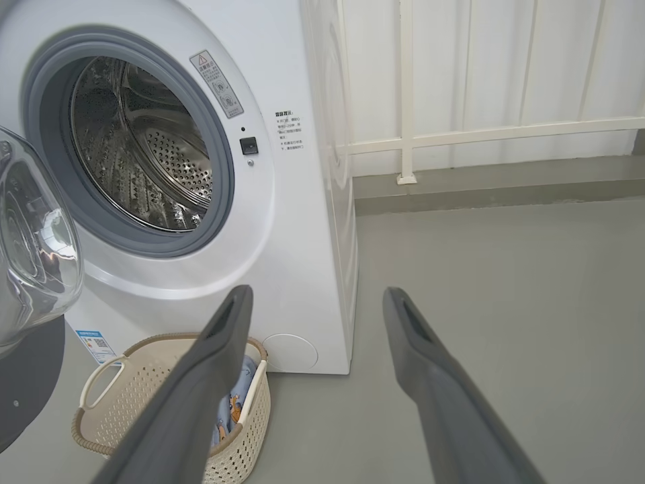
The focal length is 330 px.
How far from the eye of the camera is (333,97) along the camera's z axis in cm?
55.3

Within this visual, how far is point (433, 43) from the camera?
3.474ft

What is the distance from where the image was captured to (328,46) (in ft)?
1.64

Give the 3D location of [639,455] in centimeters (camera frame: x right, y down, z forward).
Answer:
(44.6, 30.0, 46.2)

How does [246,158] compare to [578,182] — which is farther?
[578,182]

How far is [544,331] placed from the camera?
67.9cm

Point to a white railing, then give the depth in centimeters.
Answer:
[519,130], 111.0 centimeters

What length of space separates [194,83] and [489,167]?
120.6cm

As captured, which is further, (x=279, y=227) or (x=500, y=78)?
(x=500, y=78)

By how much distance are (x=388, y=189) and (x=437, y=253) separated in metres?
0.35

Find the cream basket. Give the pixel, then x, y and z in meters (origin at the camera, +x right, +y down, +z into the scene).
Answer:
[106,409], at (-0.359, 0.280, 0.526)

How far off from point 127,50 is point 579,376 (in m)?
0.84

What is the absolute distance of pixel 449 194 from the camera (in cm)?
116.7

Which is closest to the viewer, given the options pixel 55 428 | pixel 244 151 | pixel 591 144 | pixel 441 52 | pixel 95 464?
pixel 244 151

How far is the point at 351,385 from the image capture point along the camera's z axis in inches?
24.70

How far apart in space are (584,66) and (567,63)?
5.2cm

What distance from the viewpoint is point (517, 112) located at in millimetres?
1124

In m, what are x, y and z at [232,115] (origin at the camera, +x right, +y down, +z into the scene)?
(-0.114, -0.158, 0.413)

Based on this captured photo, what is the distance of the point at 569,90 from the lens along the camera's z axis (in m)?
1.08

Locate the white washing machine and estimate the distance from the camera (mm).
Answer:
(287, 222), 464 mm
